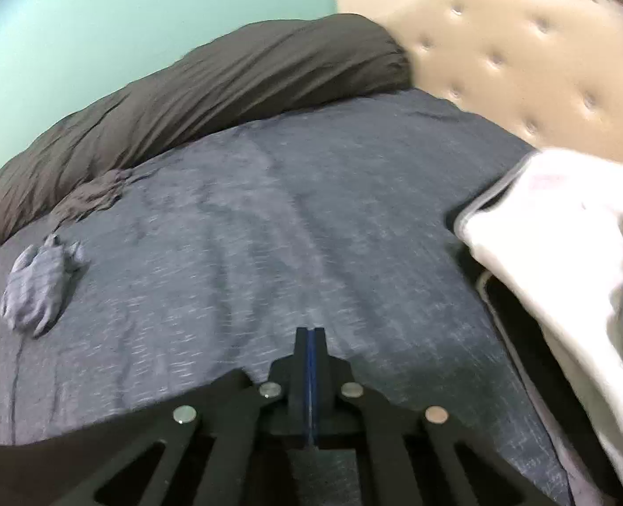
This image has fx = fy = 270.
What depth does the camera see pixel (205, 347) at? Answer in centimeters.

19.9 centimeters

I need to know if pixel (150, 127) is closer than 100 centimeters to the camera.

yes

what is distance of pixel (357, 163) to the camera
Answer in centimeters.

36.9 centimeters

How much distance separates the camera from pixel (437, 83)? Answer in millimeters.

482 millimeters

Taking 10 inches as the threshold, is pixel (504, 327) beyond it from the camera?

no

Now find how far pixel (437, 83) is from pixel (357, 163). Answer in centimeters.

35.9 centimeters

